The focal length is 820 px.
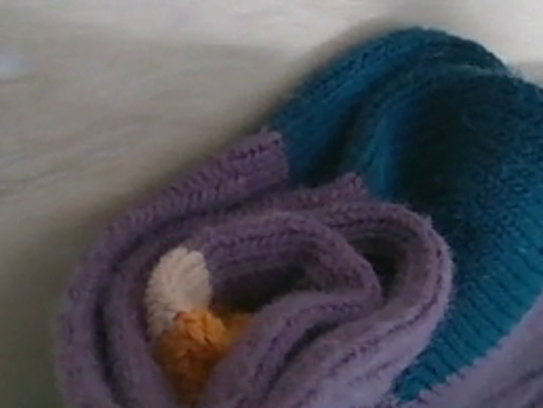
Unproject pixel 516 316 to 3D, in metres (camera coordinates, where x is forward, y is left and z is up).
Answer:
(0.106, -0.030, -0.014)

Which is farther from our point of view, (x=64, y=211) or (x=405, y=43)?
(x=405, y=43)

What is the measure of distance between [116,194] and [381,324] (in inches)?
1.27

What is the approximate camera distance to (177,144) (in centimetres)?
9.6

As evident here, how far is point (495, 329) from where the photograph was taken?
106 mm

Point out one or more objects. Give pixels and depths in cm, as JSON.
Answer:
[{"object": "sock roll", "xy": [232, 314], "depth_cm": 8.8}, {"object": "orange core", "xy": [190, 354], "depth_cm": 8.0}]

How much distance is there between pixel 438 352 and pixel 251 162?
33mm

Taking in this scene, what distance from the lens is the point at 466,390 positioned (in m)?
0.132

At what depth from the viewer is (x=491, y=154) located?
0.102 meters

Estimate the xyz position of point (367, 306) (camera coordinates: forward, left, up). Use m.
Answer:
(0.088, -0.010, -0.010)

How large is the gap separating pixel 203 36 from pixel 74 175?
22 millimetres

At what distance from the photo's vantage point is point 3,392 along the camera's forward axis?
92 millimetres

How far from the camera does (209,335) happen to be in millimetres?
82

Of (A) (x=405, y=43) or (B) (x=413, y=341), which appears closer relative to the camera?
(B) (x=413, y=341)

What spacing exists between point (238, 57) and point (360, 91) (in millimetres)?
17

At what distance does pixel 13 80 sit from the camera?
3.12 inches

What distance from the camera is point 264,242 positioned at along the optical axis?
0.297ft
